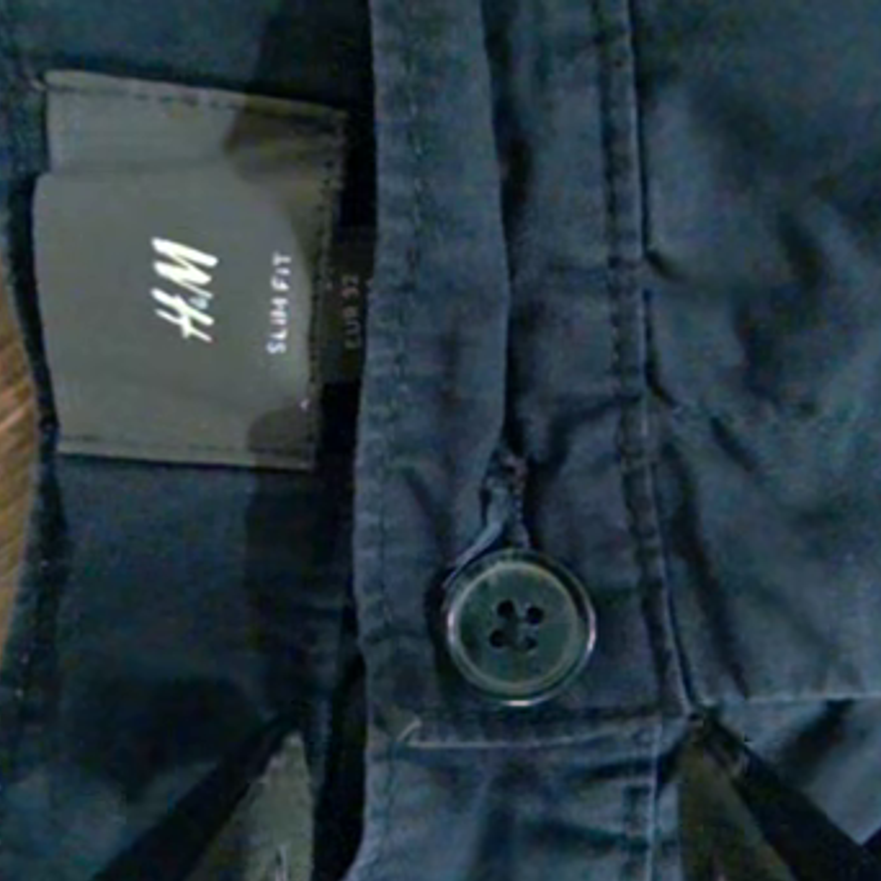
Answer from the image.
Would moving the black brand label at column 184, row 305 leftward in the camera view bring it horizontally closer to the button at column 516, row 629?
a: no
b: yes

a

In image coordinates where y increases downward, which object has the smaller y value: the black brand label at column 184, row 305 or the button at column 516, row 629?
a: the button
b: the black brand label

b

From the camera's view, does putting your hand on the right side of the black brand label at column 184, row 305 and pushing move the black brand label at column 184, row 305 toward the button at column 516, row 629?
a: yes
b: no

b

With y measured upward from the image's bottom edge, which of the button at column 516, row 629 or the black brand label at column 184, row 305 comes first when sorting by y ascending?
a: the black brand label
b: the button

b

